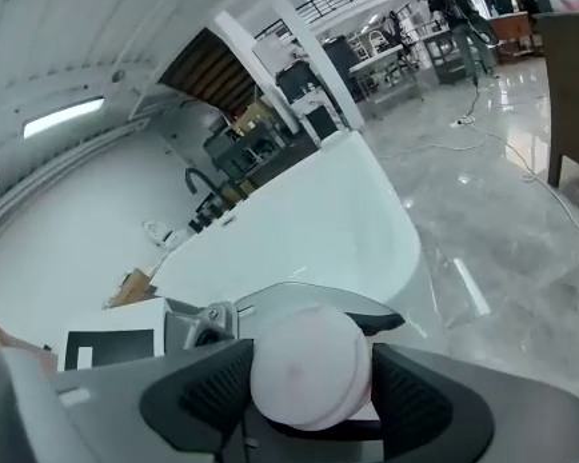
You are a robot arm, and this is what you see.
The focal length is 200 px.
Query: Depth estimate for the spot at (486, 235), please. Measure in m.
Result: 0.613 m.
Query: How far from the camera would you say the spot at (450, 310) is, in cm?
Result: 54.5 cm.
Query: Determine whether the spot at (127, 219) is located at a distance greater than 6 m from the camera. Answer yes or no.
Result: No.
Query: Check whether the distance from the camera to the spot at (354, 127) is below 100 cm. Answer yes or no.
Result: No.
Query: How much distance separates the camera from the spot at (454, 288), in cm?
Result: 58.3 cm.
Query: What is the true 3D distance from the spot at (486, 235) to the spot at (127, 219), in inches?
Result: 171.1 in.
